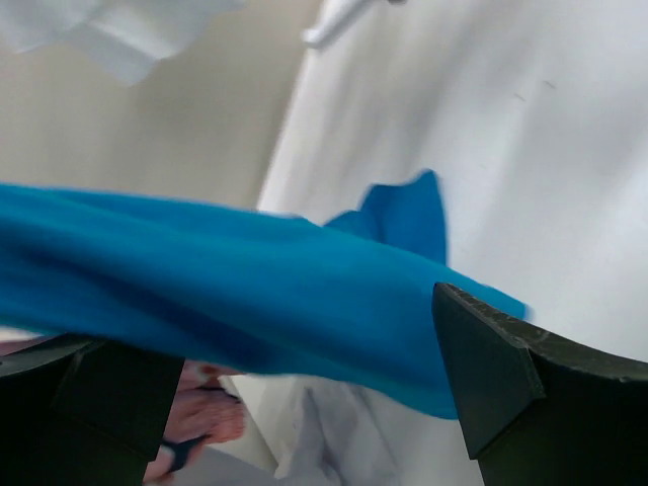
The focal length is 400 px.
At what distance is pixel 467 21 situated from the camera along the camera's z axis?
442 mm

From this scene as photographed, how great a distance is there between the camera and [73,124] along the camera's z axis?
63.3 cm

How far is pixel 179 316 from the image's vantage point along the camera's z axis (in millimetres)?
121

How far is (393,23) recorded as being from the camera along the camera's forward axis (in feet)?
1.81

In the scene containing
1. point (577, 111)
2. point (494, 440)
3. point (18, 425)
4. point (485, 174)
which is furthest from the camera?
point (485, 174)

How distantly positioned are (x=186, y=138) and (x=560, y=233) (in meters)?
0.64

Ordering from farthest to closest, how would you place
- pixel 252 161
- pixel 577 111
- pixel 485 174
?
pixel 252 161 > pixel 485 174 > pixel 577 111

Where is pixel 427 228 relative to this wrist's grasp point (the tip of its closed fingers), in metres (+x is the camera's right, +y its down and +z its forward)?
(0.113, -0.038, 0.271)

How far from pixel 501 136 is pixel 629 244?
0.15 metres

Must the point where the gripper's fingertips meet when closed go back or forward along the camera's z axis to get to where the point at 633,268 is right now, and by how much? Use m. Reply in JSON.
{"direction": "forward", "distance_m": 0.122}

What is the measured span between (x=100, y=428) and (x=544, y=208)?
1.129 ft

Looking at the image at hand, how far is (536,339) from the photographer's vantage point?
8.8 cm

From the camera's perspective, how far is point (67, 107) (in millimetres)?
623

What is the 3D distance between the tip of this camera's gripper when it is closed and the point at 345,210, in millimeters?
406

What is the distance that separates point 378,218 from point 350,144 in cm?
14.9

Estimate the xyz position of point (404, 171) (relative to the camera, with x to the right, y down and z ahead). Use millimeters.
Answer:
(92, -92, 472)

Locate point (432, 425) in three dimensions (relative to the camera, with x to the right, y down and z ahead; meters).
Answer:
(0.099, 0.166, 0.370)

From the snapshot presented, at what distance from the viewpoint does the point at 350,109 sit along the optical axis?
1.932 ft

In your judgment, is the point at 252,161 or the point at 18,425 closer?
the point at 18,425

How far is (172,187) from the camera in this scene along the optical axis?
2.422ft

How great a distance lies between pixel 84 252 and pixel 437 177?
38.0 cm

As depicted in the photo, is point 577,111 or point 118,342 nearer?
point 118,342

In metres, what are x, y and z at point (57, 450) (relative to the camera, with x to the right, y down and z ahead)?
(-0.052, 0.038, 0.075)

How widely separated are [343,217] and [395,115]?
0.477 ft

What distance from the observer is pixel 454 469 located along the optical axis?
1.130 ft

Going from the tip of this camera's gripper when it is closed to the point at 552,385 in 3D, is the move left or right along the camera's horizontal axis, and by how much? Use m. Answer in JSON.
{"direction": "right", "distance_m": 0.047}

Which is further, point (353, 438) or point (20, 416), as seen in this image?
point (353, 438)
